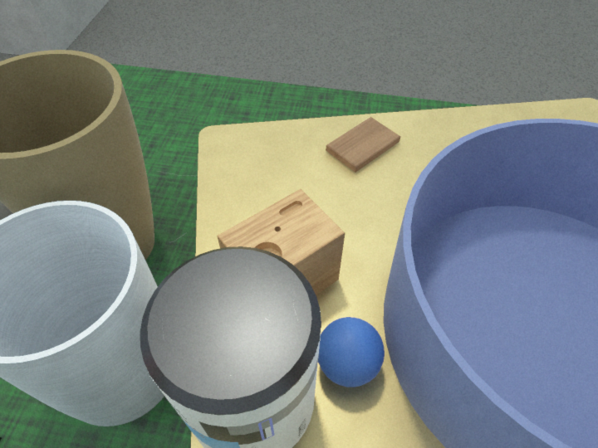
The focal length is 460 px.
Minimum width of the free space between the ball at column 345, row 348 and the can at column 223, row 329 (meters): 0.005
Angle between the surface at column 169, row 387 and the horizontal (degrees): 44
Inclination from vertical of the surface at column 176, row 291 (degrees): 90
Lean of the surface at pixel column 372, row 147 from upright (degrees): 90
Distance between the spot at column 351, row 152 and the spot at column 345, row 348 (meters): 0.190
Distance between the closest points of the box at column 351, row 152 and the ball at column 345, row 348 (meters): 0.145
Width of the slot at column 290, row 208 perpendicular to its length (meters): 0.006
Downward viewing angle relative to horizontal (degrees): 53
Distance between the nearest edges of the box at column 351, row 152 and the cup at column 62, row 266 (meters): 0.191
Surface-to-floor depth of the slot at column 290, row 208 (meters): 0.003
